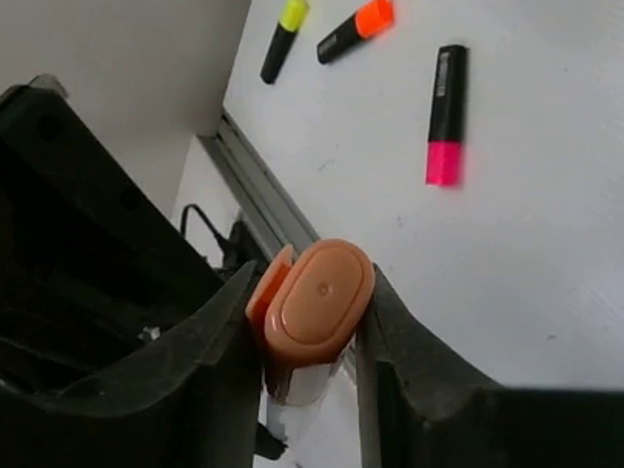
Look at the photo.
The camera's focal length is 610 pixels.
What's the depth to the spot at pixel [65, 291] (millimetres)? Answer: 181 mm, roughly.
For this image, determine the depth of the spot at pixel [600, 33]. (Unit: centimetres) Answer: It's 34.5 cm away.
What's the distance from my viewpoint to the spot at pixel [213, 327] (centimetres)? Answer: The spot at pixel [213, 327] sits about 10.1 cm away.
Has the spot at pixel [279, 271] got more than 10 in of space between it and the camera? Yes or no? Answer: No.
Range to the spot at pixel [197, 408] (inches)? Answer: It's about 3.0 in away.
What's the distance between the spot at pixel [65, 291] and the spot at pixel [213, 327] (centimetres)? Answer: Around 9.8 cm.
